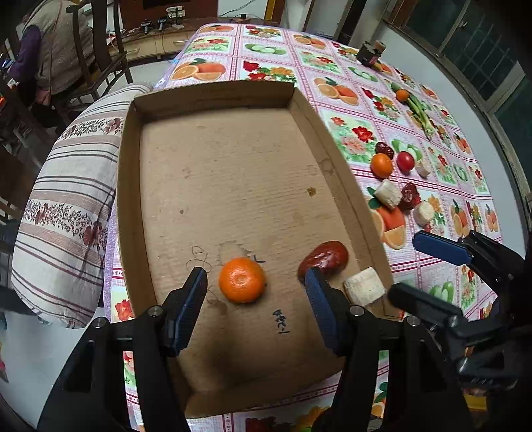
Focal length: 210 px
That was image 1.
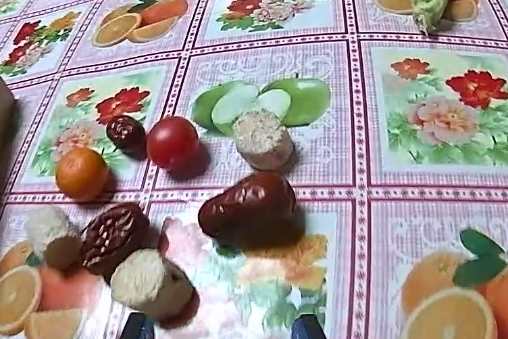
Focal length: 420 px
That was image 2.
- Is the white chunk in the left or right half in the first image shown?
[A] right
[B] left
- A
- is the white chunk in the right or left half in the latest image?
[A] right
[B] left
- B
